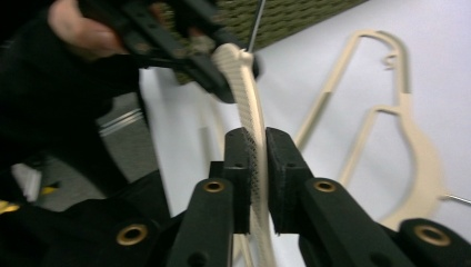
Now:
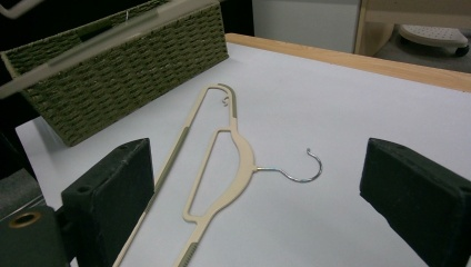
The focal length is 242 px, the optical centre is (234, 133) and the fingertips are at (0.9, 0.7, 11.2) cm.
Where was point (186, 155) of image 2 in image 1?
[325, 134]
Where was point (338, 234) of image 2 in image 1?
out of view
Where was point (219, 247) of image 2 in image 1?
out of view
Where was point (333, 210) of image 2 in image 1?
out of view
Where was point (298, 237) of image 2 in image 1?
out of view
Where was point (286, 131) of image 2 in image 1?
out of view
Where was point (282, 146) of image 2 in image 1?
out of view
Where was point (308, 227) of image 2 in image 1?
out of view
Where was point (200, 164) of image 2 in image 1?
[347, 155]
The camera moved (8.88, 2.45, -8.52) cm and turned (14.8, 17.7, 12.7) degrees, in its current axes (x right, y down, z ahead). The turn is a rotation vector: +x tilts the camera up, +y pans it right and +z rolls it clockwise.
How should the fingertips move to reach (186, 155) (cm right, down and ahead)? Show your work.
Match in image 1: (325, 134)
Lens distortion: small
Without the rotation = (325, 134) rotated by (-14.8, -17.7, -12.7) degrees = (253, 184)
Shift in x = 253 − 186 = 67 px
Pixels from centre = 253 − 234 = 19 px
Depth = (focal length × move right − pixels from centre × move ahead) / shift = (242 × 8.88 − 19 × (-8.52)) / 67 = (2148.96 − (-161.88)) / 67 = 2310.84 / 67 = 34.5 cm
Right of the camera ≈ -7.0 cm
Down from the camera ≈ 3.1 cm
Offset = (right, down, depth) − fingertips = (-7.0, 3.1, 34.5) − (0.9, 0.7, 11.2) = (-7.9, 2.4, 23.3) cm
Between the fingers? no
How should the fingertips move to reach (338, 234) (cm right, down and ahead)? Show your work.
Match in image 1: out of view, so can't triangulate
Estimated depth ≈ 22.4 cm
Right of the camera = (x − centre x) × depth / focal length = (338 − 234) × 22.4 / 242 = 9.6 cm
Down from the camera = (y − centre y) × depth / focal length = (234 − 133) × 22.4 / 242 = 9.3 cm
Offset = (right, down, depth) − fingertips = (9.6, 9.3, 22.4) − (0.9, 0.7, 11.2) = (8.7, 8.6, 11.2) cm
Between the fingers? no
